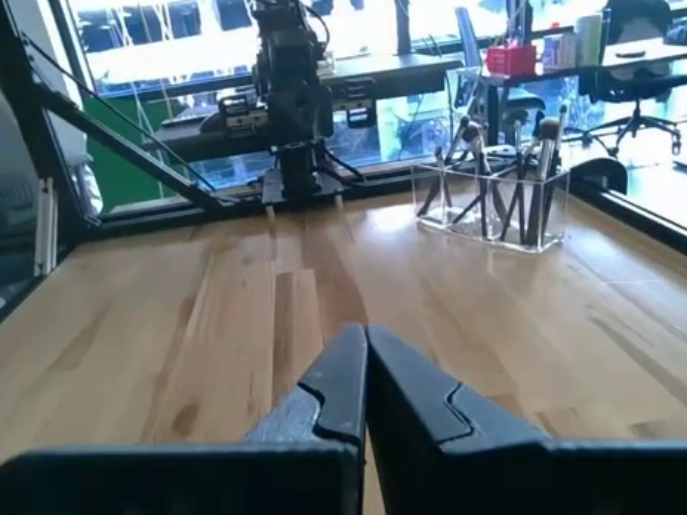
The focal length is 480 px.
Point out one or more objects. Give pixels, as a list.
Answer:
- clear plastic holder (490,215)

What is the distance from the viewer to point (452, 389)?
74mm

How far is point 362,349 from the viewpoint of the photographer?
9.0 cm

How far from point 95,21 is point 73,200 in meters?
3.08

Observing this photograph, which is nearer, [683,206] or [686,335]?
[686,335]

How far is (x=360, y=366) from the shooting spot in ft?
0.27

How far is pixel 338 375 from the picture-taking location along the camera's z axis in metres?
0.08

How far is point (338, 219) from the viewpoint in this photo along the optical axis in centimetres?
68.8

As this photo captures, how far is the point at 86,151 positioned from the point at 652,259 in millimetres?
786

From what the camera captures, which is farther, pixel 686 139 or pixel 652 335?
pixel 686 139

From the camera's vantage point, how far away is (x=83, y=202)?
715 millimetres

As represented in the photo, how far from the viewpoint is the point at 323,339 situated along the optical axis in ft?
1.40

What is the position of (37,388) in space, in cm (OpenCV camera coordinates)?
(-26.7, 11.5, 40.6)

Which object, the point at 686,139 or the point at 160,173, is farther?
the point at 686,139

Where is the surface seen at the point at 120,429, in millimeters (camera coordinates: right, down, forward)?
(-167, 129, 350)

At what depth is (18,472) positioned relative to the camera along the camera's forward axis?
0.03m

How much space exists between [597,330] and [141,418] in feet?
1.20

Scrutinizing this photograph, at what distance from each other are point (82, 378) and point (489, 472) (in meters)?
0.45
